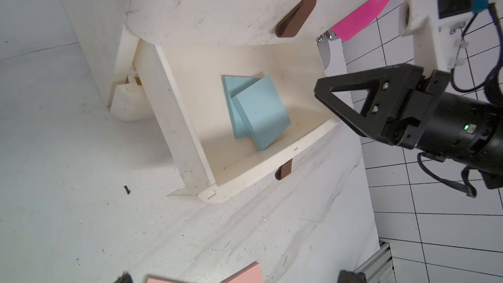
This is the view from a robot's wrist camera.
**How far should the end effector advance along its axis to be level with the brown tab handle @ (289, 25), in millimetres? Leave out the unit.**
169

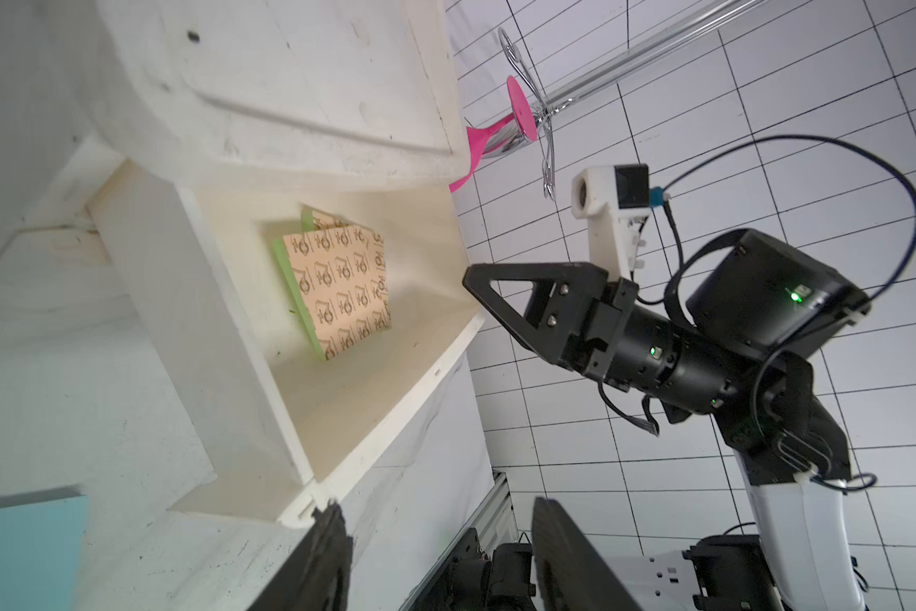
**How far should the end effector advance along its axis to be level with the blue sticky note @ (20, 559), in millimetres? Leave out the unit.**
62

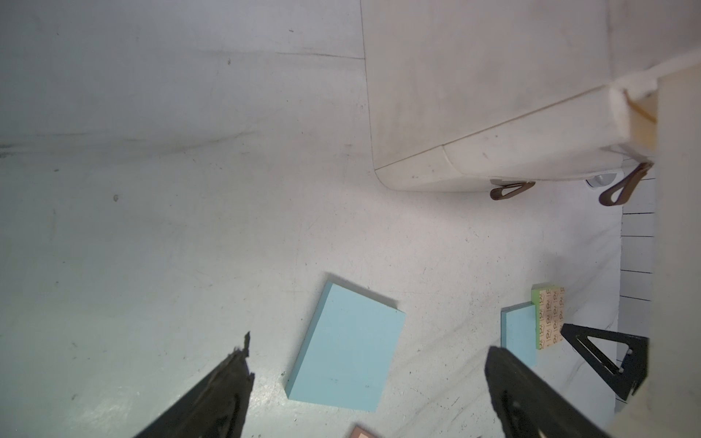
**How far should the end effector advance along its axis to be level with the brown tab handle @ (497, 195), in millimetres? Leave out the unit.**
186

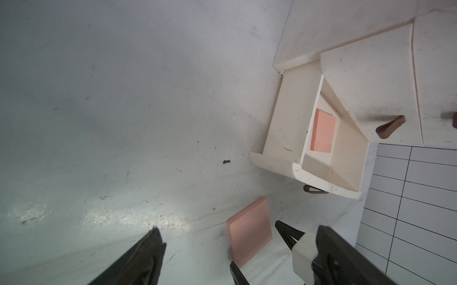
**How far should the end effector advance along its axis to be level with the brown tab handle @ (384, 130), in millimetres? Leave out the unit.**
145

